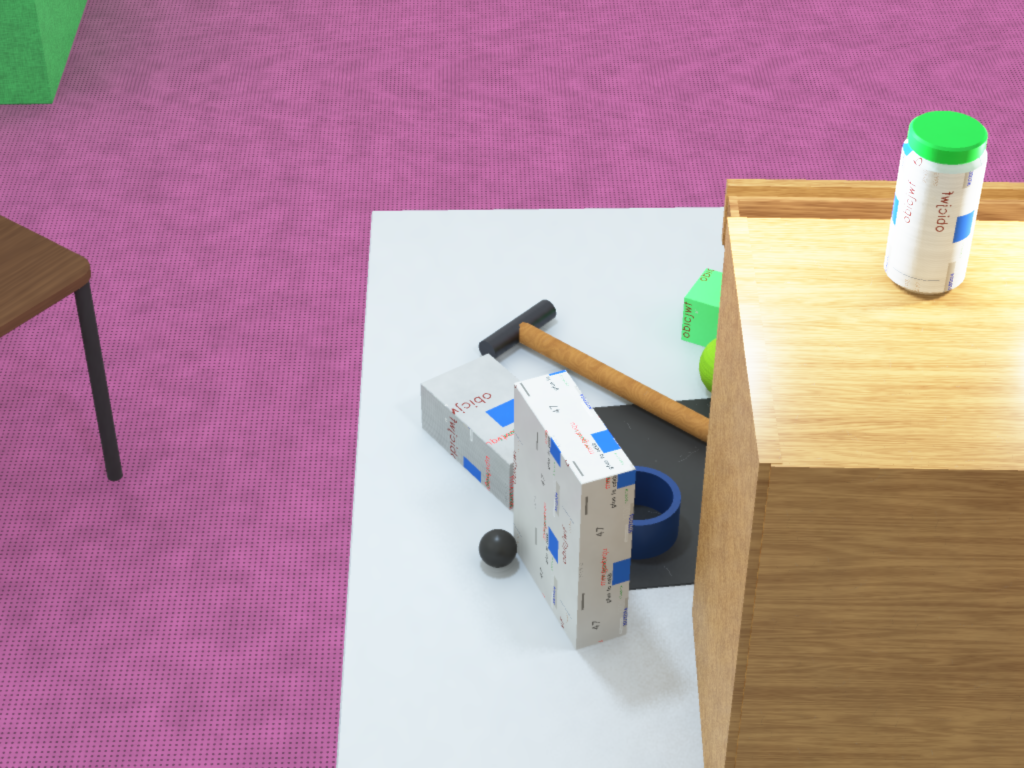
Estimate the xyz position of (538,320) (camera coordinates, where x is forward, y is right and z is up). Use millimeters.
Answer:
(2197, 32, 76)

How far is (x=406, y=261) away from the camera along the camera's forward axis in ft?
7.646

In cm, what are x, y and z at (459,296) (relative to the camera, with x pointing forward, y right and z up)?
(227.2, -6.5, 10.8)

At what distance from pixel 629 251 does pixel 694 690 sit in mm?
741

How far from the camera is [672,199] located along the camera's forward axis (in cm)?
403.5

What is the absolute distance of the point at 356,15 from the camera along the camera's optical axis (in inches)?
185.03

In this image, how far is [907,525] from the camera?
1.342 m

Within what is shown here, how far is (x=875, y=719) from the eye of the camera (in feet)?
4.835

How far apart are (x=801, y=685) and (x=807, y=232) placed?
1.229ft

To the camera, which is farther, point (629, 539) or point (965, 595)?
point (629, 539)

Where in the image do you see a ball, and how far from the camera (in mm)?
(497,548), 1876 mm

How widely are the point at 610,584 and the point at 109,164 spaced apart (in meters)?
2.660

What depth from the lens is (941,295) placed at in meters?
1.470

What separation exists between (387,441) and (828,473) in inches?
32.67

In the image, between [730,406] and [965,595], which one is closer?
[965,595]

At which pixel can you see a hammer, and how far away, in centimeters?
(589, 367), 212.2 centimeters

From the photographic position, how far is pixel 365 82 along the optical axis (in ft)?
14.543

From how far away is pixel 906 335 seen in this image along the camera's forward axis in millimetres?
1429

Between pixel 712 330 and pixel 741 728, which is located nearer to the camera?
pixel 741 728
